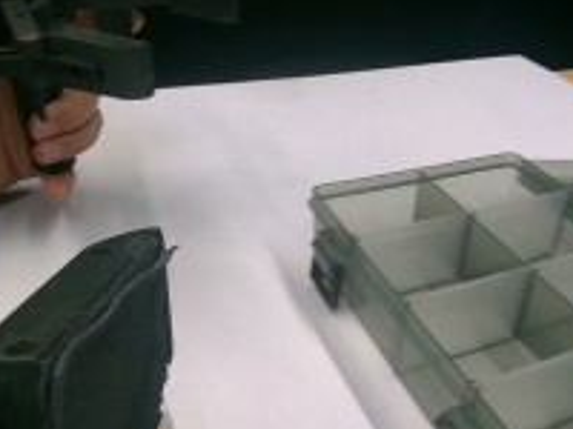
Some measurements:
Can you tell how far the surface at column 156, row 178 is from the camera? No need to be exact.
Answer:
41 cm
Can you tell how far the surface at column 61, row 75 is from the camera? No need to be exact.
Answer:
26 cm
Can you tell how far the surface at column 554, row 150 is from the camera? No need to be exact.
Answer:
45 cm
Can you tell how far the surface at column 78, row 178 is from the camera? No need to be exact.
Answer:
41 cm
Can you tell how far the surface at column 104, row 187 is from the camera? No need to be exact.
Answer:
40 cm
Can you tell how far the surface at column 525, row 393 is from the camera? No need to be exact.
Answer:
21 cm
